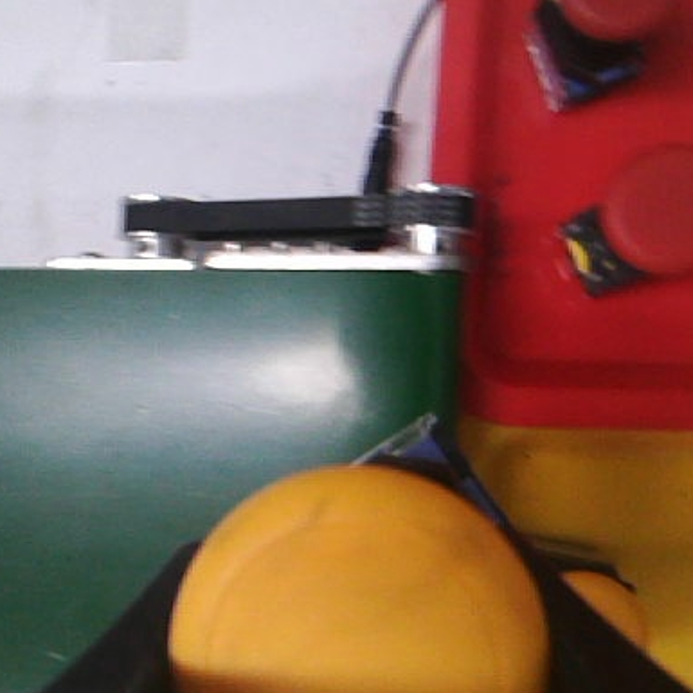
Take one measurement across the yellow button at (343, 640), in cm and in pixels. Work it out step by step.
Actual size ≈ 3.7 cm
Endpoints: (170, 640), (548, 640)
Size in the image = 548 - 170 = 378 px
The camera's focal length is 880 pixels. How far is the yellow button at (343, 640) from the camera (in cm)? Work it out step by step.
Distance = focal length * actual size / size in the image = 880 * 3.7 / 378 = 8.6 cm
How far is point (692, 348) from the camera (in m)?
0.322
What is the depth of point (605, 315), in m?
0.324
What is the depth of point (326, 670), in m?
0.082
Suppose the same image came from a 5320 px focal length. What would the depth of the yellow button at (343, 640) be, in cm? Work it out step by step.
Distance = focal length * actual size / size in the image = 5320 * 3.7 / 378 = 52.1 cm
